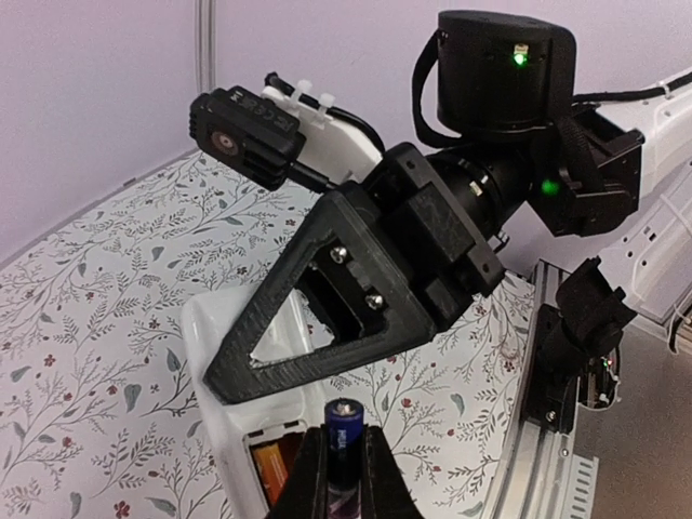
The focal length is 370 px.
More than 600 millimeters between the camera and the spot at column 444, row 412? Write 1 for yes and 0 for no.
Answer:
0
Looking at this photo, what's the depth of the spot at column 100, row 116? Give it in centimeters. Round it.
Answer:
52 centimeters
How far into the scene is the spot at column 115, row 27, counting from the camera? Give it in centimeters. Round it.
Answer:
46 centimeters
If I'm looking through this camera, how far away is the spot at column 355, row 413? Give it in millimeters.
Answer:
87 millimeters
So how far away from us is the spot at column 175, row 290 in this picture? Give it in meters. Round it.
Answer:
0.44 meters
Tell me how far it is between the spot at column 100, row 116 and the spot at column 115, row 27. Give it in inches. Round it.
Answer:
6 inches
